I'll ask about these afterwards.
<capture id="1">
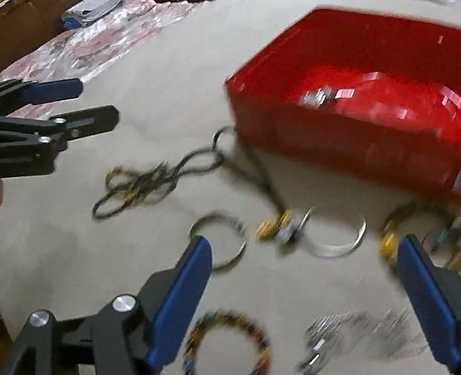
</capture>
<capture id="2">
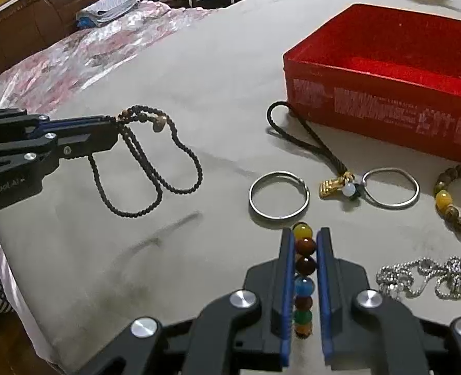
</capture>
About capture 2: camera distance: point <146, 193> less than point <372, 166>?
no
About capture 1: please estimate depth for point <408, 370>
approximately 15.2cm
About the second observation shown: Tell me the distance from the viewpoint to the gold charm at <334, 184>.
approximately 24.3cm
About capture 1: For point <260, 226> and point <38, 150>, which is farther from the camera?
point <260, 226>
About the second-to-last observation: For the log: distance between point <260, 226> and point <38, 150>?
approximately 17.1cm
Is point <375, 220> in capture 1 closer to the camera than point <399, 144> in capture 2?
yes
